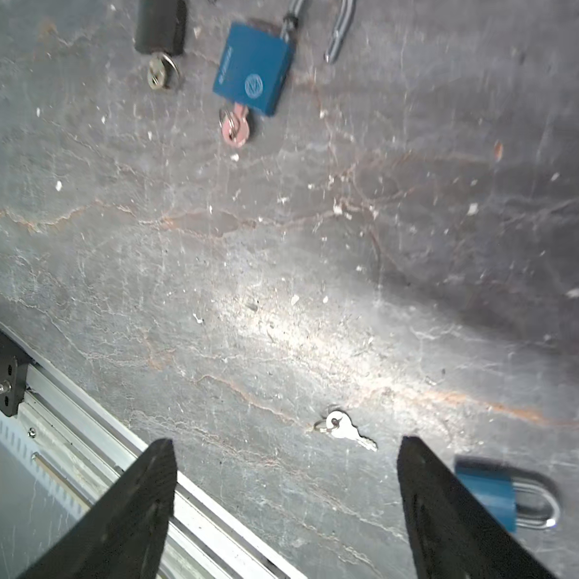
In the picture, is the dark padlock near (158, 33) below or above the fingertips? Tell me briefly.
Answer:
In the picture, the dark padlock near (158, 33) is above the fingertips.
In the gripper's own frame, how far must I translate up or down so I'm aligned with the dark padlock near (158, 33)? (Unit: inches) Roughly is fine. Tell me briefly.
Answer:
The gripper should go 5 inches up.
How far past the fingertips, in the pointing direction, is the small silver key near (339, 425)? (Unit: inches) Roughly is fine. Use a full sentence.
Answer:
In the pointing direction, the distance still to close between the jaws and the small silver key near (339, 425) is 3 inches.
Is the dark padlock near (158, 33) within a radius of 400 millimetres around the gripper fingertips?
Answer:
yes
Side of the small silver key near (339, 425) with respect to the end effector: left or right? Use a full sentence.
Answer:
With respect to the fingers, the small silver key near (339, 425) is located on the right.
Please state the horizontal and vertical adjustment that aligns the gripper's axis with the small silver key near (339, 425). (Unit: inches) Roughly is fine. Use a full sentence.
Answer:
The gripper should go 1 inch to the right and 3 inches down.
